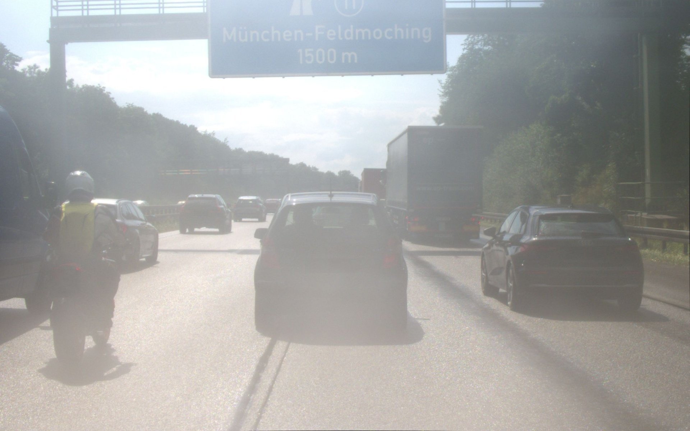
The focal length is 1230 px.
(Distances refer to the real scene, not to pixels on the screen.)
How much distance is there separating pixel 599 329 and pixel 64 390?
6.68 meters

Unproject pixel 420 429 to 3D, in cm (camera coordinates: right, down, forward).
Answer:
(51, 143, 812)

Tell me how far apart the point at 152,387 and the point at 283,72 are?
32.2 meters

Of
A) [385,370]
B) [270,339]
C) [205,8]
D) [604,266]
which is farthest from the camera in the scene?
[205,8]

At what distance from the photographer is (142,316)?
1561cm

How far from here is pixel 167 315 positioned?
1564 cm

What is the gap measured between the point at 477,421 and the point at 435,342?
15.4 ft

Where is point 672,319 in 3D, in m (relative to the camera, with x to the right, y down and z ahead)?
(4.21, 1.38, 15.73)

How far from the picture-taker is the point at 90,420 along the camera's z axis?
840 cm

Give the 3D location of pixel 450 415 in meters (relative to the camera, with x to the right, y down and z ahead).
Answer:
(0.76, 1.42, 8.65)

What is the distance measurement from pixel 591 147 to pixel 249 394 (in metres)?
65.4

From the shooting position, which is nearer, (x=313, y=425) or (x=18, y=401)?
(x=313, y=425)

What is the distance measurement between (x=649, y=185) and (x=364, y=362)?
134 feet

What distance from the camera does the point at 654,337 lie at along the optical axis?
1353cm

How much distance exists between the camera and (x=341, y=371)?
10.7 metres

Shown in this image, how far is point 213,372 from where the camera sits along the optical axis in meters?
10.4

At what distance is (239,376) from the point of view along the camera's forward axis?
33.7ft

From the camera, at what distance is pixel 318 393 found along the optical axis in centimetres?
959

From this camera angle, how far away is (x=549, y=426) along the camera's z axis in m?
8.33

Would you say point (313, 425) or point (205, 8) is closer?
point (313, 425)

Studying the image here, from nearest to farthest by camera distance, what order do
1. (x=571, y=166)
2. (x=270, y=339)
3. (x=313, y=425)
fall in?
(x=313, y=425) < (x=270, y=339) < (x=571, y=166)

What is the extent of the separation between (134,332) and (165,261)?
14.8 meters

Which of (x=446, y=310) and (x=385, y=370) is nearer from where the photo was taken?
(x=385, y=370)
